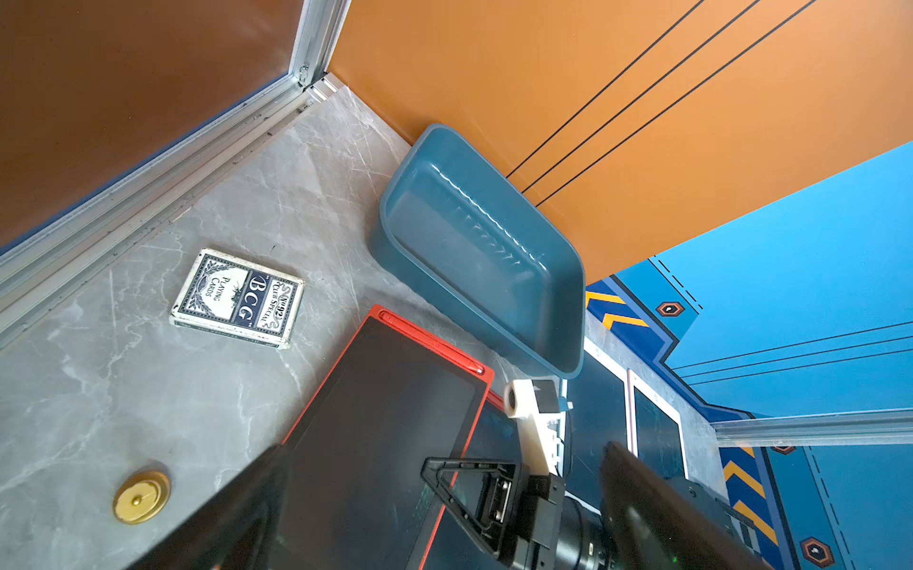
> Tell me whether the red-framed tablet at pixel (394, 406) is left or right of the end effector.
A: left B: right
A
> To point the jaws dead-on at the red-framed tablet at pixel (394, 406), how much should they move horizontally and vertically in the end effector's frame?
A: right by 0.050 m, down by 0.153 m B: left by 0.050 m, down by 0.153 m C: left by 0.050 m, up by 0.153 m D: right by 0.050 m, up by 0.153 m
B
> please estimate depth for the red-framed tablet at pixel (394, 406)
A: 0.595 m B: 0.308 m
B
